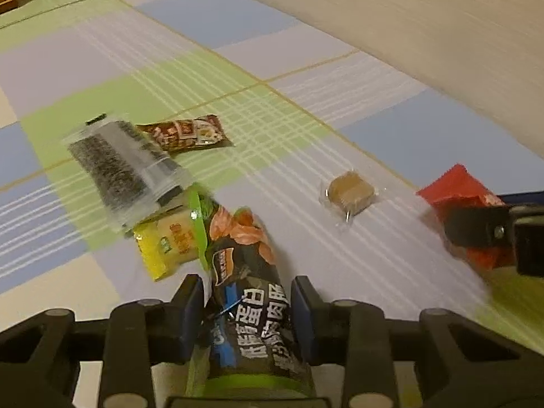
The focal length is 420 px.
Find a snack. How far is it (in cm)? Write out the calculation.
Position in the image: (167, 244)
Edges: (159, 217), (179, 265)
Size in the image = √((179 − 159)² + (265 − 217)²) = 52 px
Physical size ≈ 2.6 cm
Depth = focal length × physical size ÷ size in the image = 420 × 2.6 ÷ 52 = 21.0 cm
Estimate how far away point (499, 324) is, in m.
0.178
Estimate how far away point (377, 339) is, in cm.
8.3
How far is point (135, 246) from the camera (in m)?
0.209
